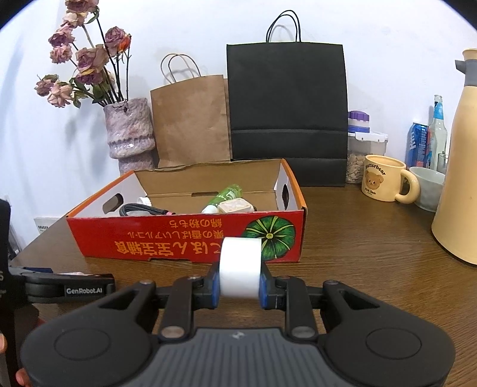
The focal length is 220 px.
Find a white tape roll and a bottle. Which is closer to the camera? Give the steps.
White tape roll: pixel (241, 254), depth: about 12.1 cm
Bottle: pixel (232, 191), depth: about 39.1 cm
Depths: 12.1 < 39.1
Closer to the camera: white tape roll
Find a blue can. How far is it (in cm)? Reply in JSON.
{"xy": [418, 132], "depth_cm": 42.9}
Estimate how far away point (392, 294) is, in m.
0.186
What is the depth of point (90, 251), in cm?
27.9
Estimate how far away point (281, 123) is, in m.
0.430
